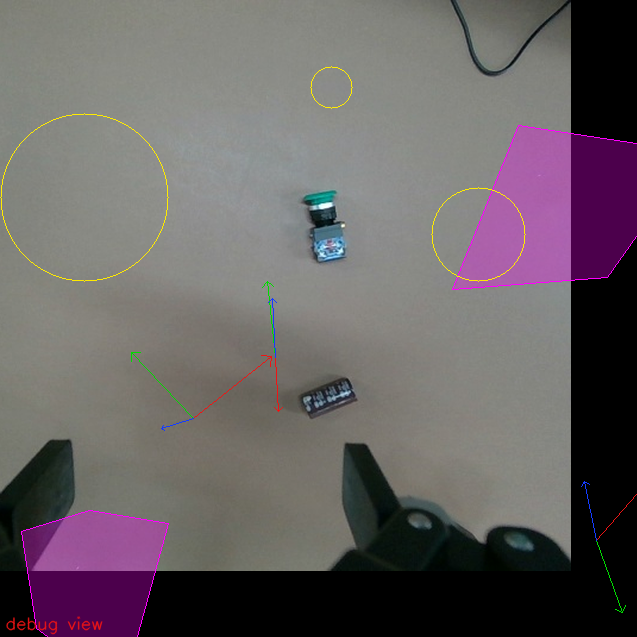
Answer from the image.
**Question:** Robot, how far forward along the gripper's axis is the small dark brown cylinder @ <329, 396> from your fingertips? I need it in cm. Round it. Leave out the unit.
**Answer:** 38

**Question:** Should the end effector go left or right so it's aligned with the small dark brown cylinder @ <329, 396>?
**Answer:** right

